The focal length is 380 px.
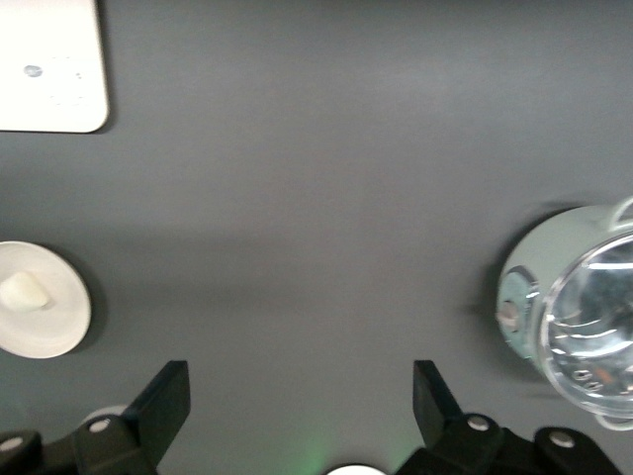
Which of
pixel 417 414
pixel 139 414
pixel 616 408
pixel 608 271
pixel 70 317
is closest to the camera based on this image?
pixel 139 414

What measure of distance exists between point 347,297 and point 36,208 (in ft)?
1.618

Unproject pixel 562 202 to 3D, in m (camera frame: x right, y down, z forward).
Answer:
(0.340, -0.051, 0.531)

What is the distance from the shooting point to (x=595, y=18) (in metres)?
0.470

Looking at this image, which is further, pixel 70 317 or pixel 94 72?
pixel 70 317

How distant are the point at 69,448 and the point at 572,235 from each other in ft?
1.690

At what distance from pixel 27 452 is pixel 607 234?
1.689 feet

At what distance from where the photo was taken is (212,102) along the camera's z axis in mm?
520

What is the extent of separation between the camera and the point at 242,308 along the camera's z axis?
602 millimetres

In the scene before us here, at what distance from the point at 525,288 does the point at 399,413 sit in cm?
31.2

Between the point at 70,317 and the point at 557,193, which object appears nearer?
the point at 557,193

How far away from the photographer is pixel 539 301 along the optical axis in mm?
447

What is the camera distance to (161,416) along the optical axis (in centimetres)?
12.7

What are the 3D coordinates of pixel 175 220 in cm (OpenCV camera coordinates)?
(-21.4, -2.8, 56.9)

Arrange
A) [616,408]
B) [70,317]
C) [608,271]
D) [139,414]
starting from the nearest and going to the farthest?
[139,414] → [616,408] → [608,271] → [70,317]

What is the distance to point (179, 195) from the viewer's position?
558 mm

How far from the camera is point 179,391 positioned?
0.470 feet

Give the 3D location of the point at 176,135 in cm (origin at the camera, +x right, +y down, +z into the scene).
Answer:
(-20.0, -14.6, 53.5)

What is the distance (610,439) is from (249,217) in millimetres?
693

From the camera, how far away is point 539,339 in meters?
0.453

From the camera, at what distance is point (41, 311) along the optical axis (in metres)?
0.616

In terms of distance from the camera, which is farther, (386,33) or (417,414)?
(386,33)

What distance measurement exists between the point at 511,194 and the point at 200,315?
500 mm
